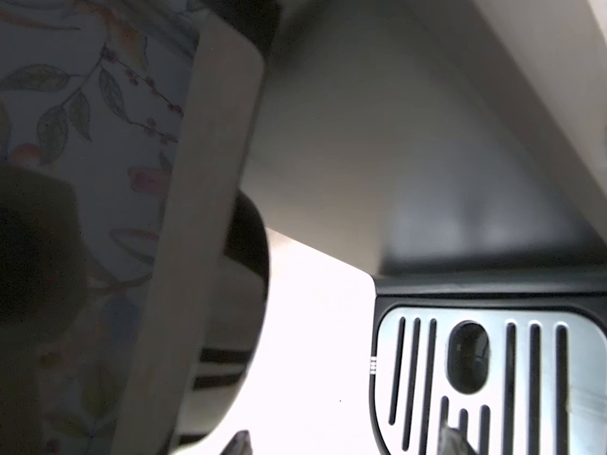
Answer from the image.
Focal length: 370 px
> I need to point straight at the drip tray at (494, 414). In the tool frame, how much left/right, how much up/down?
58 mm right, then 35 mm down
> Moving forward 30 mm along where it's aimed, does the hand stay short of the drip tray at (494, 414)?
Yes
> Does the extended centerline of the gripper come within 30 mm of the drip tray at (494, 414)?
No
